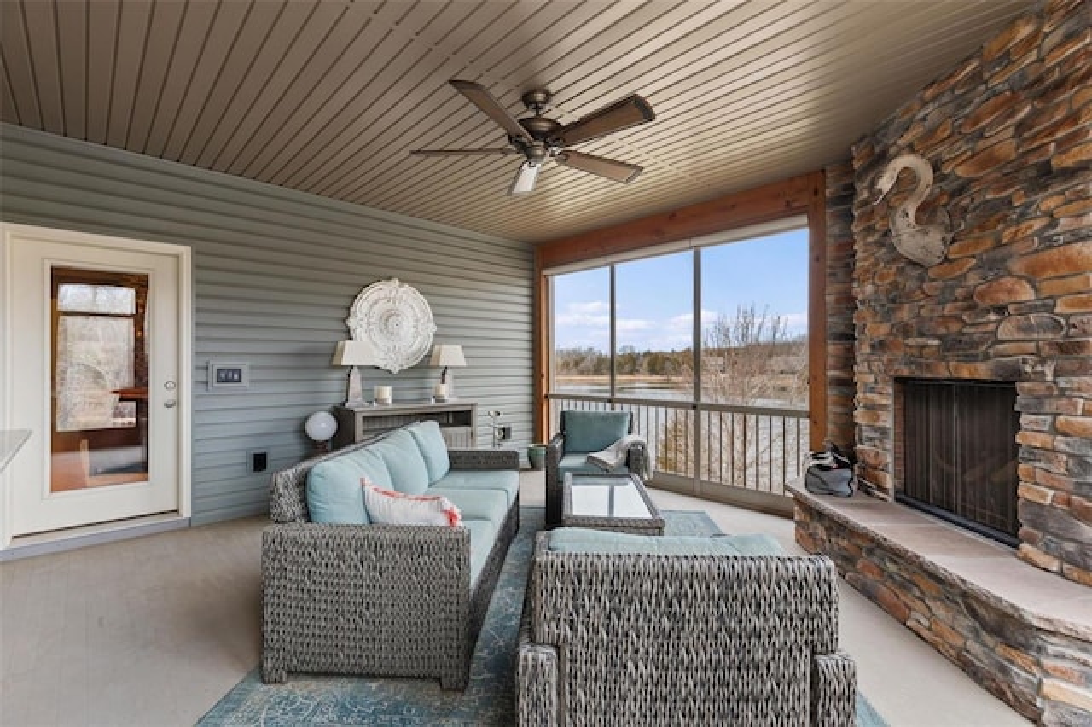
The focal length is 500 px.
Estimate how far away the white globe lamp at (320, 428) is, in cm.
427.3
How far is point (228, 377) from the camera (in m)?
4.051
